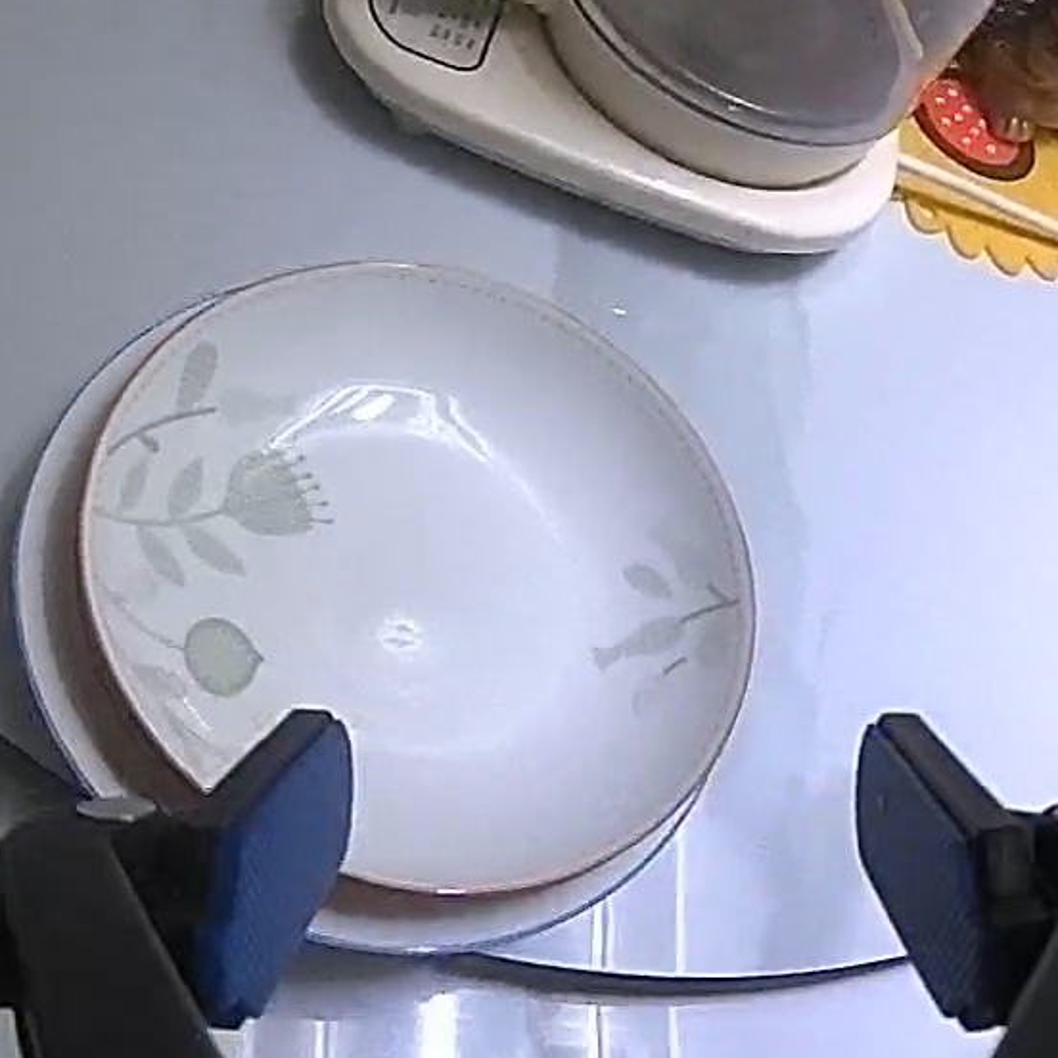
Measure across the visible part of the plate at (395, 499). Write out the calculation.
Physical size ≈ 18.5 cm
Edge pixels: (125, 390), (717, 755)
Size in the image = √((717 - 125)² + (755 - 390)²) = 695 px
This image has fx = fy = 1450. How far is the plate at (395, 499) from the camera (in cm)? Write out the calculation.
Distance = focal length · physical size / size in the image = 1450 · 18.5 / 695 = 38.6 cm
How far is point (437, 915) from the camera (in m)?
0.340
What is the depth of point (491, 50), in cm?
51.1
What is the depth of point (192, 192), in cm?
47.7
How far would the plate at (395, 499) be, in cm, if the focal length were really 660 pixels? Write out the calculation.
Distance = focal length · physical size / size in the image = 660 · 18.5 / 695 = 17.6 cm
